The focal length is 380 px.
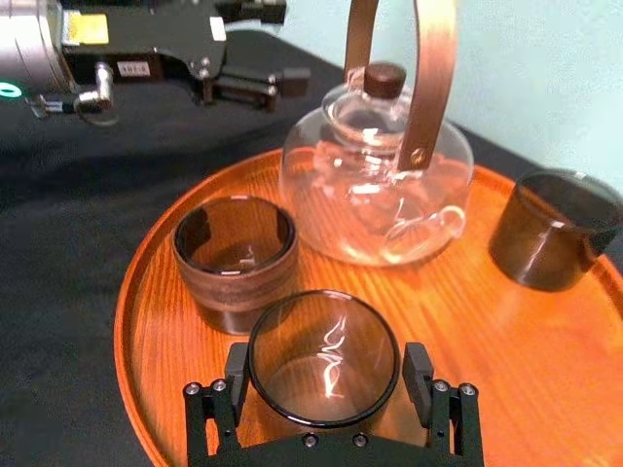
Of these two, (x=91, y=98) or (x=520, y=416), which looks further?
(x=91, y=98)

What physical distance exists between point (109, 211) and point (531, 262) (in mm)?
331

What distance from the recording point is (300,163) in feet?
0.848

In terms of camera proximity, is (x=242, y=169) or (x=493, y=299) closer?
(x=493, y=299)

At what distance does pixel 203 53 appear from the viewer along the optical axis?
0.793 feet

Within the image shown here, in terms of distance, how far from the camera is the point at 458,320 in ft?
0.807

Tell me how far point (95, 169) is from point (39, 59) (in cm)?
17.0

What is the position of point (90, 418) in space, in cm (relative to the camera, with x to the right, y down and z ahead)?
(-11.9, 9.6, 20.2)

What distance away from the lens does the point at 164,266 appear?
10.83 inches

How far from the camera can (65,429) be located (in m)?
0.198

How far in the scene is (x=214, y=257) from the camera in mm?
260

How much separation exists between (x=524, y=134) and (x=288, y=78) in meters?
0.284

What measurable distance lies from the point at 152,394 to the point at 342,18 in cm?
54.7

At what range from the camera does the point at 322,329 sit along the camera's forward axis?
19.6 centimetres

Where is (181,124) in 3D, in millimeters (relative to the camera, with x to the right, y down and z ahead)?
(-154, -134, 444)

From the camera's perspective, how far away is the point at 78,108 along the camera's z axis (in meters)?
0.228

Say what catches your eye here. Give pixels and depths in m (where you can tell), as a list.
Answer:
- tray floor (505,349): 0.230 m
- glass (325,359)

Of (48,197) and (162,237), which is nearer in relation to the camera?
(162,237)
